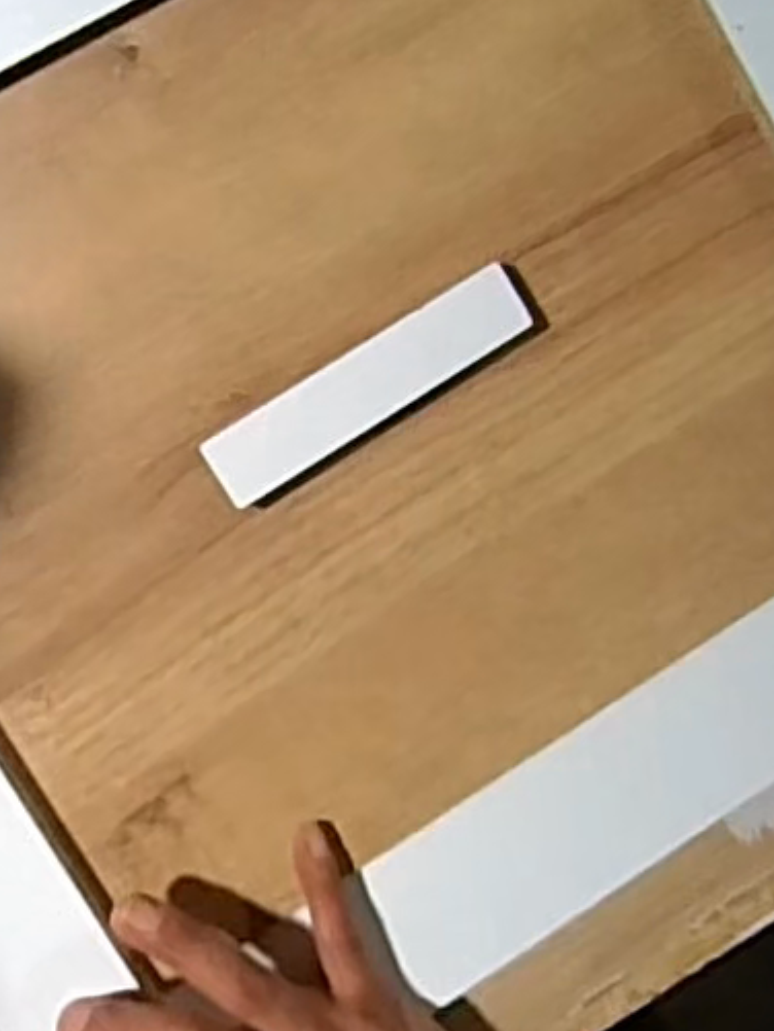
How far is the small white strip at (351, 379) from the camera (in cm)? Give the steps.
Opposite edges: (217, 482), (524, 293)
Real span ≈ 12.2 cm
Span in pixels = √((524 - 217)² + (482 - 293)²) = 361 px
Focal length ≈ 1180 px
Distance = focal length · real span / span in pixels = 1180 · 12.2 / 361 = 39.9 cm
